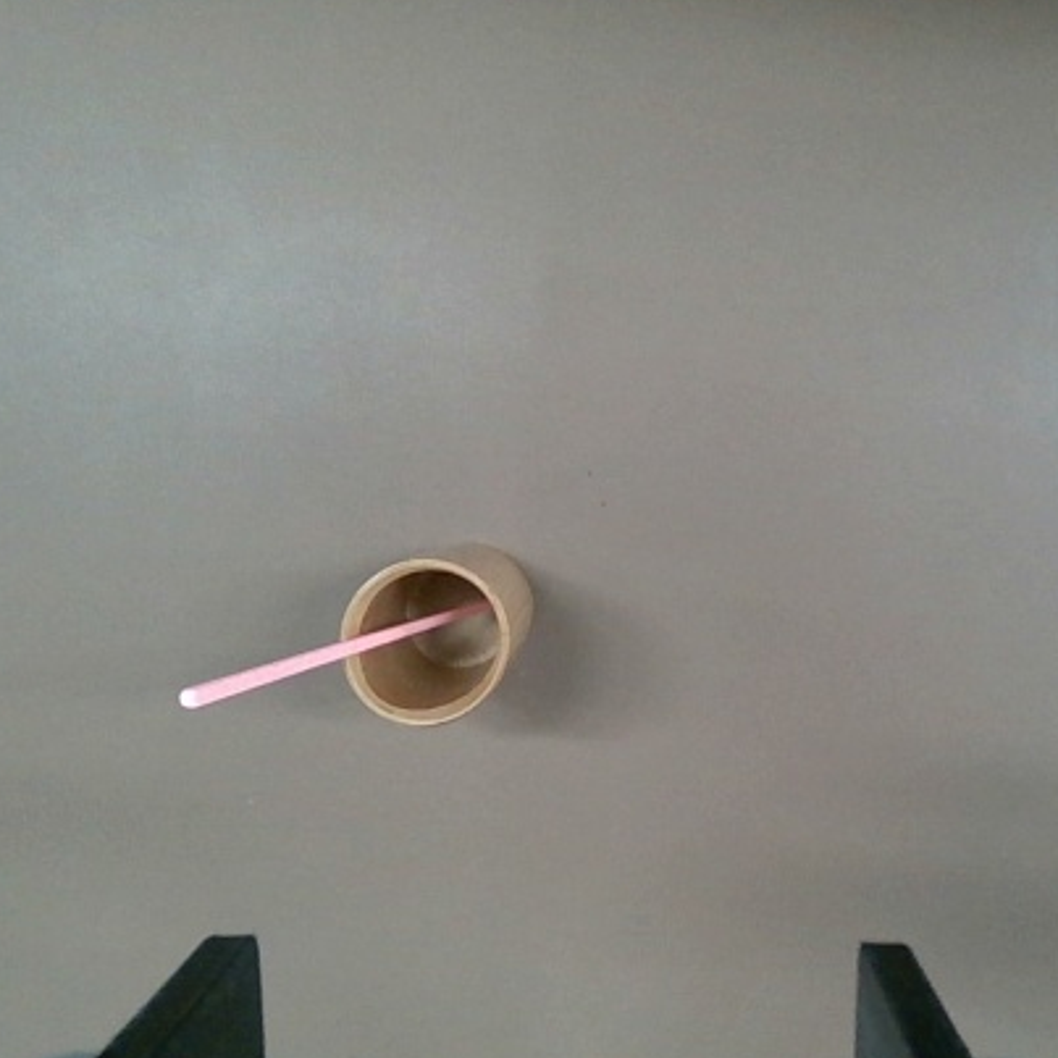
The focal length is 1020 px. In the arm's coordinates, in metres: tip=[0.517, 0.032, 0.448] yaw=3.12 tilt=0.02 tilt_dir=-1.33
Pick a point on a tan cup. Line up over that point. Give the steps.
Tan cup: at (434, 676)
Spot straight below the gripper: (615, 622)
Offset right in the image ≈ -0.103 m
Offset up in the image ≈ -0.024 m
Image right, in the arm's axes = (cos(yaw), sin(yaw)) = (cos(3.12), sin(3.12)) = (-1.000, 0.022)
Image up, in the arm's axes = (-sin(yaw), cos(yaw)) = (-0.022, -1.000)
Move = offset right * image right + offset up * image up = -0.103 * (-1.000, 0.022) + (-0.024) * (-0.022, -1.000) = (0.104, 0.022) m
New position = tip + move = (0.517, 0.032) + (0.104, 0.022) = (0.621, 0.054) m
Distance to move = sqrt(0.104^2 + 0.022^2) = 0.106 m
Lined up to begin with (within 0.02 m)? 0.106 >= 0.02, so no
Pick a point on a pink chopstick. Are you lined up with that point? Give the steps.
Pink chopstick: at (248, 681)
Spot straight below the gripper: (615, 622)
Offset right in the image ≈ -0.147 m
Offset up in the image ≈ 0.002 m
Image right, in the arm's axes = (cos(yaw), sin(yaw)) = (cos(3.12), sin(3.12)) = (-1.000, 0.022)
Image up, in the arm's axes = (-sin(yaw), cos(yaw)) = (-0.022, -1.000)
Move = offset right * image right + offset up * image up = -0.147 * (-1.000, 0.022) + 0.002 * (-0.022, -1.000) = (0.147, -0.005) m
New position = tip + move = (0.517, 0.032) + (0.147, -0.005) = (0.664, 0.027) m
Distance to move = sqrt(0.147^2 + (-0.005)^2) = 0.147 m
Lined up (within 0.02 m)? 0.147 >= 0.02, so no
